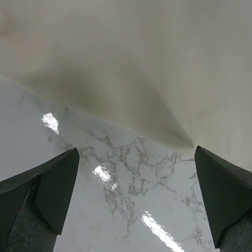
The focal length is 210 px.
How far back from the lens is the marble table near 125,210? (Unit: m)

0.197 m

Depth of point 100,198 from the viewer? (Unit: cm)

19.0 cm

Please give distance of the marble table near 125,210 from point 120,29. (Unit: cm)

15.9 cm

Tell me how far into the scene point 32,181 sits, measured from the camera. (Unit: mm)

89 mm

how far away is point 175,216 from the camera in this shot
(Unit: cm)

20.6 cm

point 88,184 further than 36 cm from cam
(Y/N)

N

